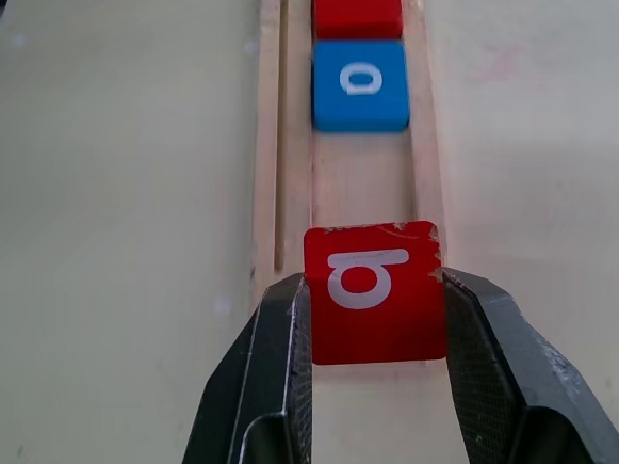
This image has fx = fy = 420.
Is the red block located at (373,280) positioned nearer to the camera than the blue block located at (358,75), or farther away from it? Answer with closer or farther. Closer
Measured from the red block located at (373,280), is the blue block located at (358,75) up or down in the camera frame? Up
Would the gripper, opening to 6.2 centimeters, be wide enough for the blue block located at (358,75)? Yes
In terms of width, is the red block located at (373,280) larger than 4 centimeters? No
